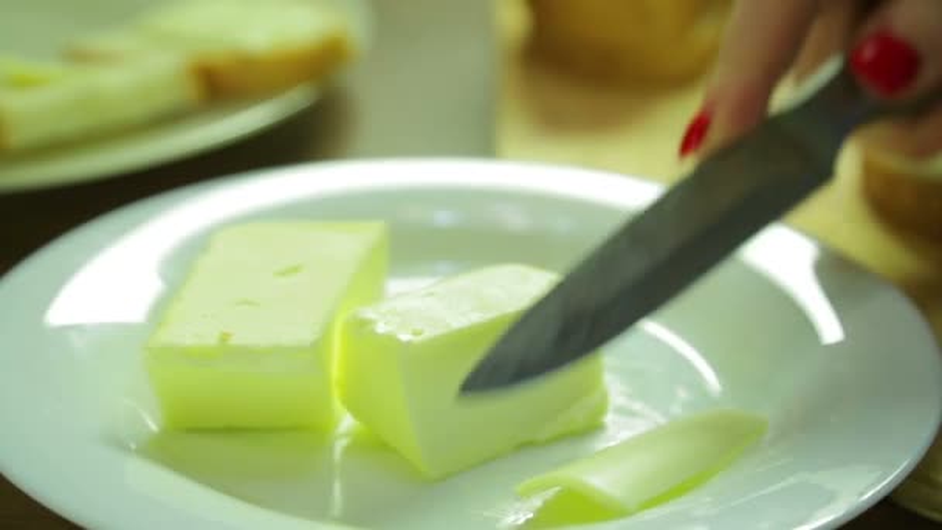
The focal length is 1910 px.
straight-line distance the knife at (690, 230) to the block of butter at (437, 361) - 6.6 centimetres
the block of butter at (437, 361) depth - 44.1 centimetres
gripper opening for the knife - 1.9 centimetres
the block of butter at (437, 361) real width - 4.8 centimetres
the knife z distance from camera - 42.6 centimetres
